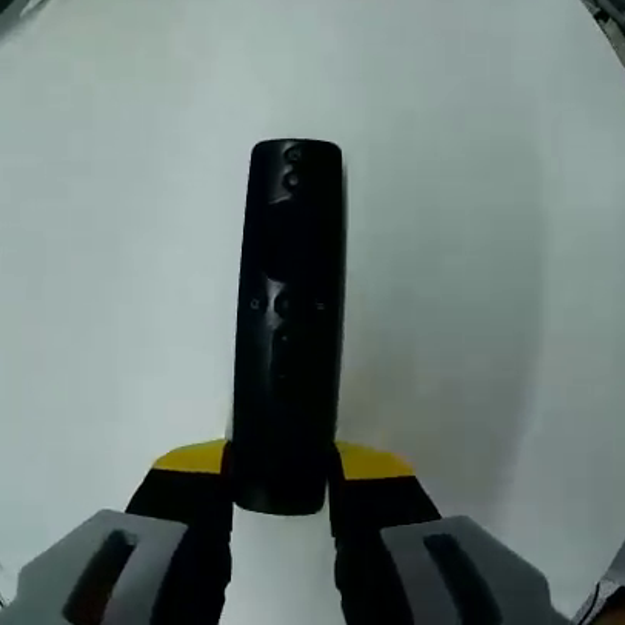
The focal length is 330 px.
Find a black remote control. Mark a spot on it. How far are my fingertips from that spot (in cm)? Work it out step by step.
Where the fingertips would meet: pixel (277, 403), depth ≈ 12.4 cm
Black remote control: pixel (293, 256), depth ≈ 11.0 cm
Forward = object depth − fingertip depth = 11.0 − 12.4 = -1.4 cm
Right of the fingertips ≈ 0.6 cm
Down from the fingertips ≈ -5.8 cm
Distance = √(forward² + right² + down²) = √((-1.4)² + 0.6² + (-5.8)²) = 6.0 cm
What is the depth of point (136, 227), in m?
0.134
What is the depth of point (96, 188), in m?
0.138
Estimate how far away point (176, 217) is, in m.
0.134
